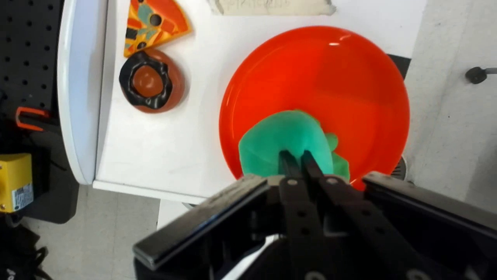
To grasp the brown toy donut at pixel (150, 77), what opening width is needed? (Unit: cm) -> 5.5 cm
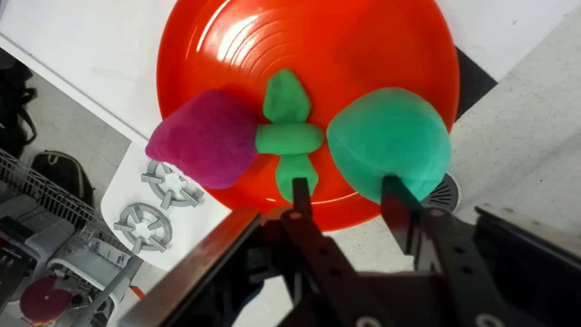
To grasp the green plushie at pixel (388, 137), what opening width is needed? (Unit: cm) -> 5.8 cm
